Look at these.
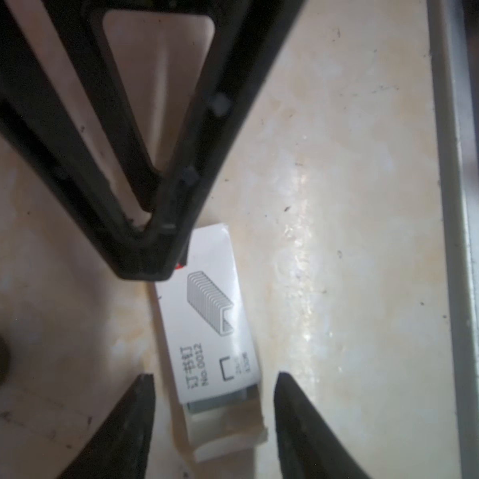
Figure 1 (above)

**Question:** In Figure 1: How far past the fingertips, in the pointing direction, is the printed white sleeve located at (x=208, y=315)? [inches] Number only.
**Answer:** 0.4

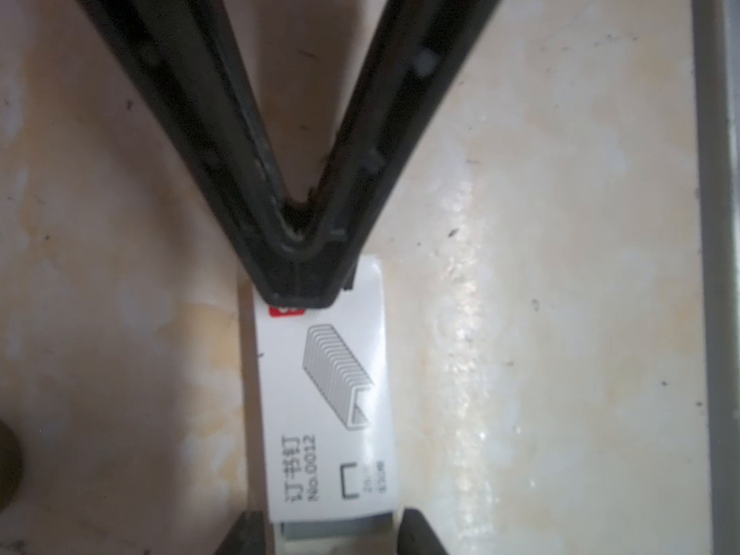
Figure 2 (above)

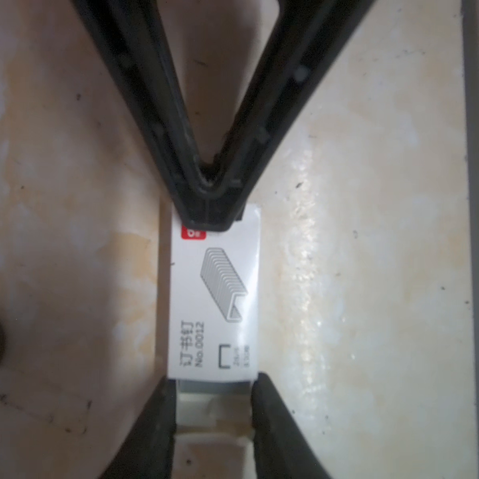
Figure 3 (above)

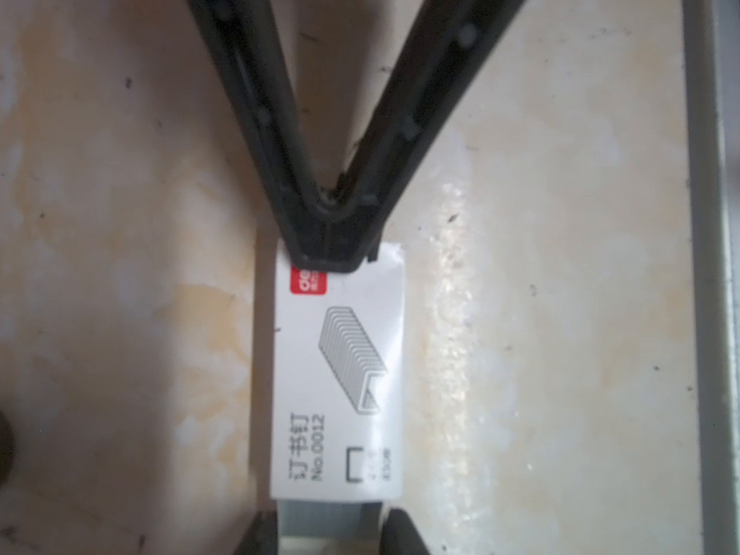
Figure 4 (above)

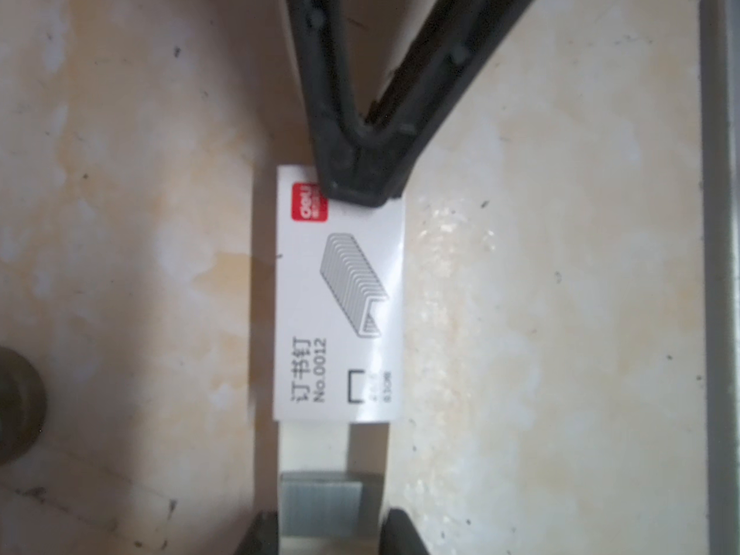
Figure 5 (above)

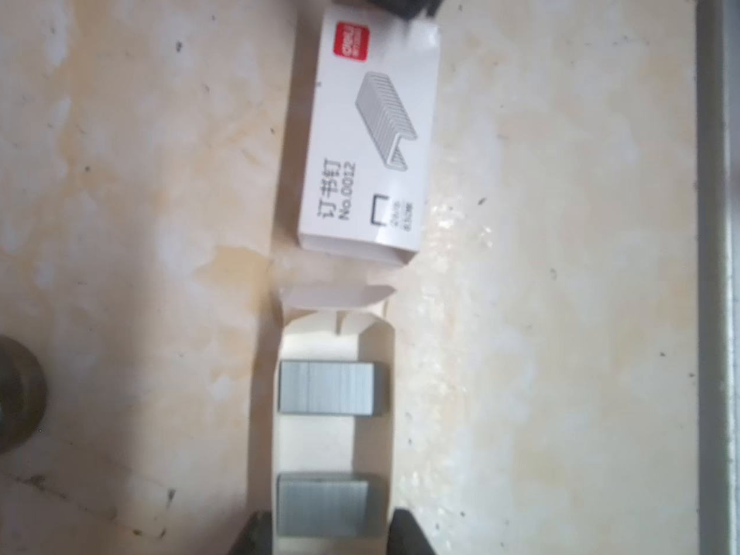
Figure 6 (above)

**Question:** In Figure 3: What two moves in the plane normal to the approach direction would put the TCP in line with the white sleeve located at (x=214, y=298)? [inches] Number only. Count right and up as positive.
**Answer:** [+0.0, +1.2]

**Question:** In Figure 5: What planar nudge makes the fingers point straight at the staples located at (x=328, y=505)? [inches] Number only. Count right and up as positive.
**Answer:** [+0.0, +0.4]

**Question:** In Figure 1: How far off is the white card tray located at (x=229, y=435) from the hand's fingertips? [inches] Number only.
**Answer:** 0.6

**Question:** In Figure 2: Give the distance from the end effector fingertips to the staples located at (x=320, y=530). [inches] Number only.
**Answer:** 0.2

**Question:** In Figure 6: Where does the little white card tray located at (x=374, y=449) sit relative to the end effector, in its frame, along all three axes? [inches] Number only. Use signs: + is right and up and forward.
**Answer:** [+0.5, +0.7, +0.4]

